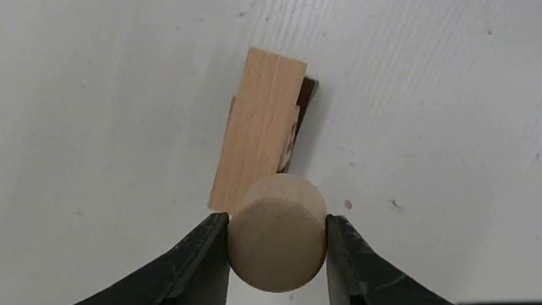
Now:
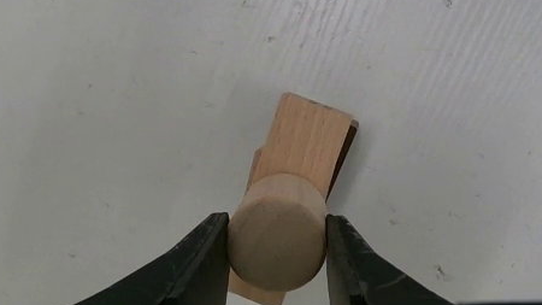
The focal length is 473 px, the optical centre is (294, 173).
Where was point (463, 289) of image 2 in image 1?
[414, 218]
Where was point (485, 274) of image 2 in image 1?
[432, 203]
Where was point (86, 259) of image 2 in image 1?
[91, 216]
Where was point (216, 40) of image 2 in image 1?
[196, 18]
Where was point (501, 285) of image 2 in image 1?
[445, 212]
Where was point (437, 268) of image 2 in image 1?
[392, 201]
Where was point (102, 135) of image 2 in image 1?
[102, 105]
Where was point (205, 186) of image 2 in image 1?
[192, 143]
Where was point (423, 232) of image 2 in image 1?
[378, 171]
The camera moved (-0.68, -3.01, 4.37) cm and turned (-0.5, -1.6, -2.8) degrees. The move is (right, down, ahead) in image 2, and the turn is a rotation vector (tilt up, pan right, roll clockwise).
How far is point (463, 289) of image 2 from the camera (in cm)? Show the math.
Same point in image 1: (414, 218)
Lens distortion: small
With the camera's turn undone = (414, 218) rotated by (0.5, 1.6, 2.8) degrees = (426, 220)
Disparity in y = 220 - 289 = -69 px
Pixels from centre = 220 - 173 = 47 px
Depth = (focal length * move down - pixels from centre * move ahead) / disparity = (473 * (-3.01) - 47 * 4.37) / (-69) = (-1423.73 - 205.39) / (-69) = -1629.12 / (-69) = 23.6 cm
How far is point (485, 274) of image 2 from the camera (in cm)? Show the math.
Same point in image 1: (432, 203)
Lens distortion: small
With the camera's turn undone = (432, 203) rotated by (0.5, 1.6, 2.8) degrees = (445, 206)
Disparity in y = 206 - 274 = -68 px
Pixels from centre = 206 - 173 = 33 px
Depth = (focal length * move down - pixels from centre * move ahead) / disparity = (473 * (-3.01) - 33 * 4.37) / (-68) = (-1423.73 - 144.21) / (-68) = -1567.94 / (-68) = 23.1 cm
